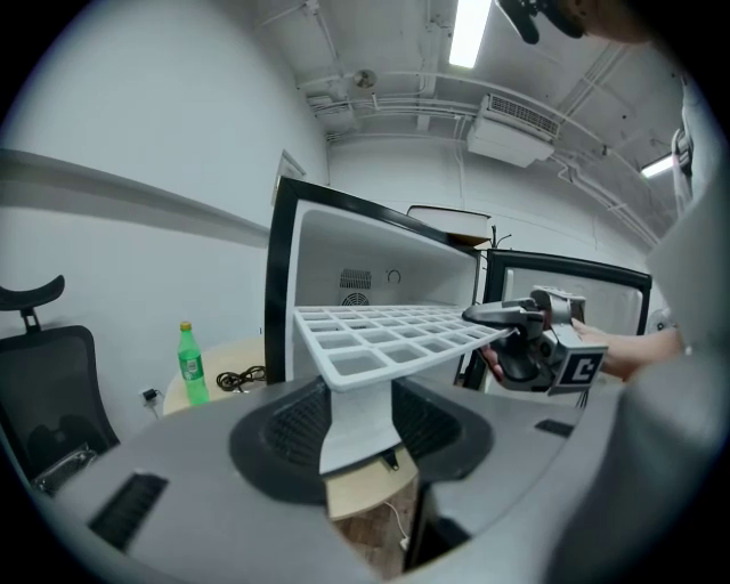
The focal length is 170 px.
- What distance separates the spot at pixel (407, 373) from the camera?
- 105 mm
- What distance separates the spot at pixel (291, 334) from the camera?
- 171 mm
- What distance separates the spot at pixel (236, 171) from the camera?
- 832 mm
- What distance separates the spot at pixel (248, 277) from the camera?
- 1252 mm
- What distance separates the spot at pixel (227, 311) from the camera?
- 1072 mm
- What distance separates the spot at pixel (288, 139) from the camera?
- 1196 mm
